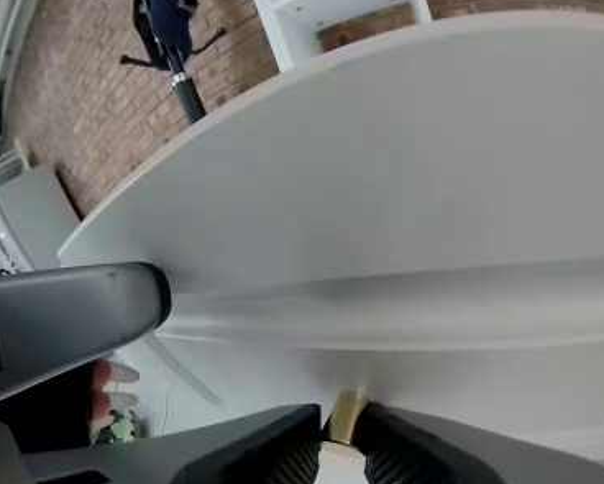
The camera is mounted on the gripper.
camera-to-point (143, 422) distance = 85.9 cm
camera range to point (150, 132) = 111.4 cm
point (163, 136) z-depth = 109.9 cm
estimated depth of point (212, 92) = 90.3 cm
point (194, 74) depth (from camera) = 88.8 cm
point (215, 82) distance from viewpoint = 87.6 cm
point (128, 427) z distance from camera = 75.7 cm
